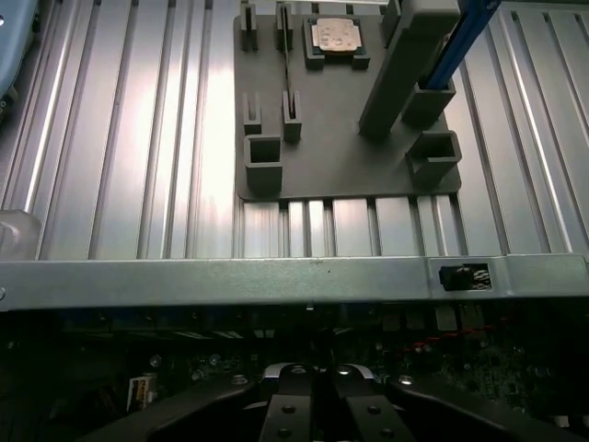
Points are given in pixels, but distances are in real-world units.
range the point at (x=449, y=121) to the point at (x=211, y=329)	32.3 cm.
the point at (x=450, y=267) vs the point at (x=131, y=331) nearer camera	The point at (x=450, y=267).
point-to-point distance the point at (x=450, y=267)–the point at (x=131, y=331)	14.6 cm.
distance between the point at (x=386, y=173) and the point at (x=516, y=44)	24.7 cm.
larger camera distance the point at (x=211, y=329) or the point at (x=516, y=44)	The point at (x=516, y=44).
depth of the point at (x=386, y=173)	34.1 cm.
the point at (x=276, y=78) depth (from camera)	37.0 cm.
